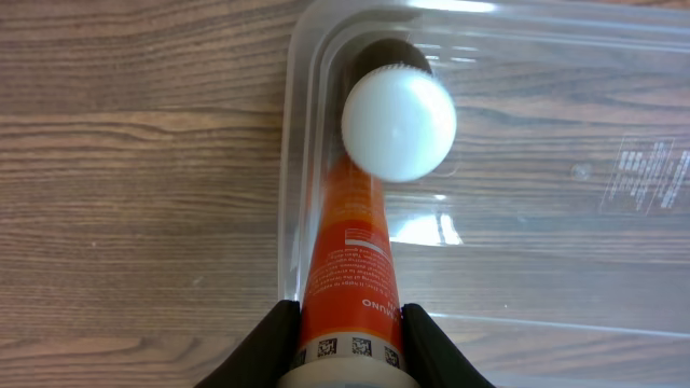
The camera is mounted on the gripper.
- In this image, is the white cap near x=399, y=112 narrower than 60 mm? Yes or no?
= Yes
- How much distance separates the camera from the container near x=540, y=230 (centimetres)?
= 22.0
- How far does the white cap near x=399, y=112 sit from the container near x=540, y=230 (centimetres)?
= 17.8
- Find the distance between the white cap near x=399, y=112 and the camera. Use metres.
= 0.085
